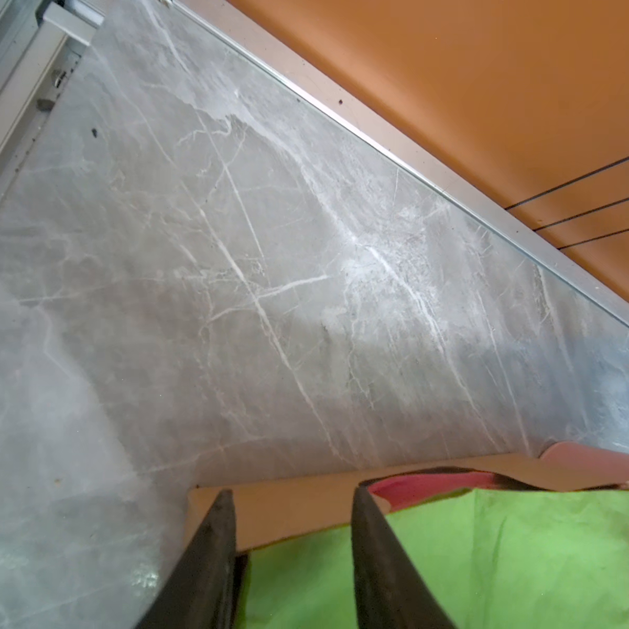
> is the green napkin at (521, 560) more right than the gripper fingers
Yes
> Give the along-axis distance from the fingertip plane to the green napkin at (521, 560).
2.2 centimetres
